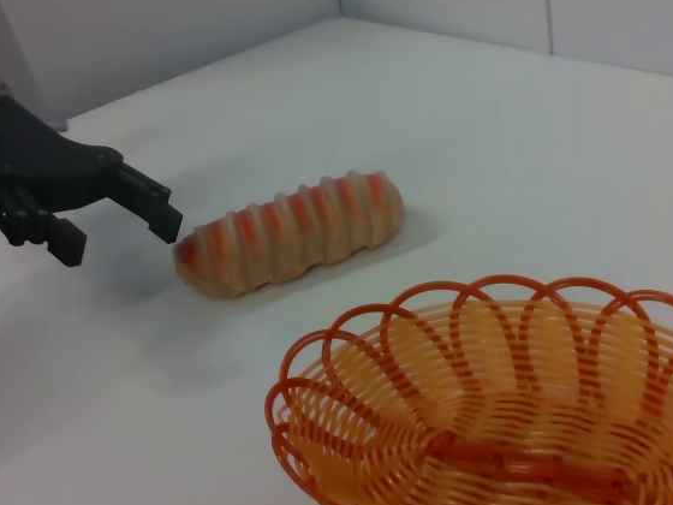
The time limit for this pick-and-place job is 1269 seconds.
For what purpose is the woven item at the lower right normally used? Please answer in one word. Holding
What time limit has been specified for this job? 1269 seconds
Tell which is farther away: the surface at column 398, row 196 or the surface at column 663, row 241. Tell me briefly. Farther: the surface at column 398, row 196
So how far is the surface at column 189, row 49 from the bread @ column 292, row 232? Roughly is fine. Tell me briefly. About 23 inches apart.
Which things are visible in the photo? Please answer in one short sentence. A woven basket, a ridged bread-like object and part of a black gripper are visible.
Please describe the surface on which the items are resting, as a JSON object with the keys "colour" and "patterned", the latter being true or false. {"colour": "white", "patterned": false}
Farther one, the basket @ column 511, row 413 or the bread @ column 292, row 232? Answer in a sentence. That would be the bread.
